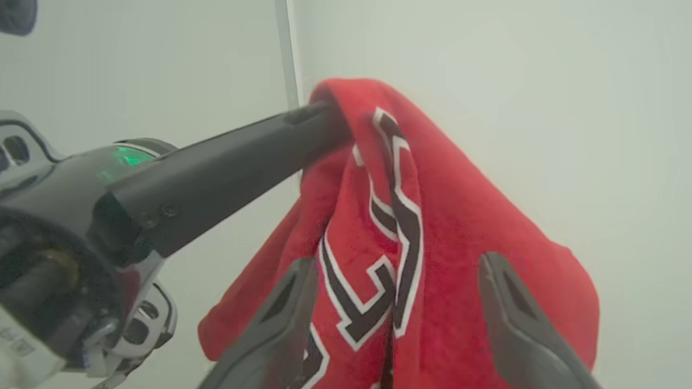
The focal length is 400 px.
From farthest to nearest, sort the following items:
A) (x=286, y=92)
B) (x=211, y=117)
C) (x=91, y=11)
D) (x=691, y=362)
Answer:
(x=286, y=92), (x=211, y=117), (x=91, y=11), (x=691, y=362)

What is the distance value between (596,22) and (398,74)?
1.045 feet

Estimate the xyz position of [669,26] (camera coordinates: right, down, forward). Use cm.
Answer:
(36.0, -19.0, 41.4)

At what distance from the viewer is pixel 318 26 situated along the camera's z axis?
816 mm

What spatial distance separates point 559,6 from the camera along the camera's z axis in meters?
0.50

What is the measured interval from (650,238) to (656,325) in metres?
0.12

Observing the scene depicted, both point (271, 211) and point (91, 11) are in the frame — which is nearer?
point (91, 11)

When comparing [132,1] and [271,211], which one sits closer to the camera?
[132,1]

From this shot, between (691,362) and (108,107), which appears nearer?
(691,362)

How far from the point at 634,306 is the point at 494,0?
468mm

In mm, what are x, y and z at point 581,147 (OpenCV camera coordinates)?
(315, -65, 508)

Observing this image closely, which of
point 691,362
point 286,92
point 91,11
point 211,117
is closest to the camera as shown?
point 691,362

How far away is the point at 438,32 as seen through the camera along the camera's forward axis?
0.63 metres

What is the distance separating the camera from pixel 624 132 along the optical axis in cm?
46.7

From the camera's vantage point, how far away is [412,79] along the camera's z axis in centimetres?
68.4

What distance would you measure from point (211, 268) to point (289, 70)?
0.43 metres

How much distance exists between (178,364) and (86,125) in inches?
18.03

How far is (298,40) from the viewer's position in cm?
86.8

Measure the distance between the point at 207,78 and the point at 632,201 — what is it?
70.5 cm

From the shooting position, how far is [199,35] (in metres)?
0.74

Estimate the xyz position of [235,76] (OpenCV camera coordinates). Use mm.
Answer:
(-203, -218, 791)

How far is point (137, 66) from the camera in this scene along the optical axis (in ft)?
2.23

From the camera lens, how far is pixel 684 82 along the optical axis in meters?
0.41
